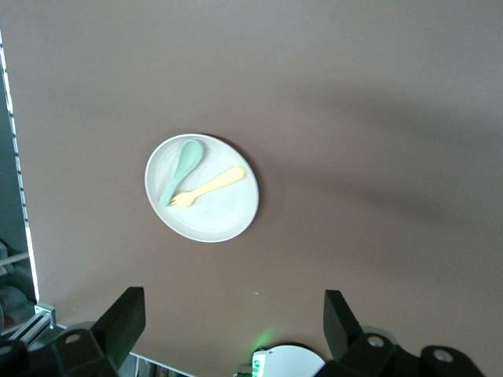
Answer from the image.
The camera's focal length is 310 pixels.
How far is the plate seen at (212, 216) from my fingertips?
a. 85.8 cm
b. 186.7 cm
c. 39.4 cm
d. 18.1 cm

c. 39.4 cm

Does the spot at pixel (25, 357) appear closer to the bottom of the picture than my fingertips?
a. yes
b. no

a. yes

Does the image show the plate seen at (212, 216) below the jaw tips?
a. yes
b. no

b. no

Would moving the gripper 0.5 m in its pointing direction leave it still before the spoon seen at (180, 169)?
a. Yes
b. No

b. No

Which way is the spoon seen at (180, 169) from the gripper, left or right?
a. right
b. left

b. left

